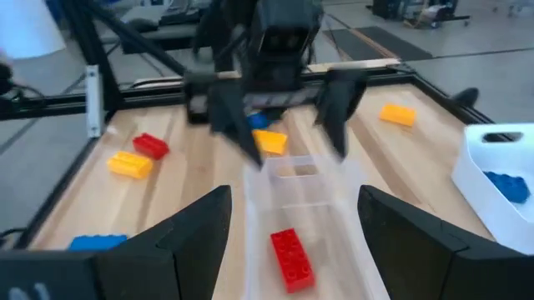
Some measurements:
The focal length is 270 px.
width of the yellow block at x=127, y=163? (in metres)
0.035 m
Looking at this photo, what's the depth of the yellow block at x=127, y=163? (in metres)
0.440 m
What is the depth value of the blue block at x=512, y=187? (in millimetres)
360 mm
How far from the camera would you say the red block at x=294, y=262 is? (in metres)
0.288 m
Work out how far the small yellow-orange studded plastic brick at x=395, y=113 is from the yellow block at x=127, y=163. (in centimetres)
50.2 cm
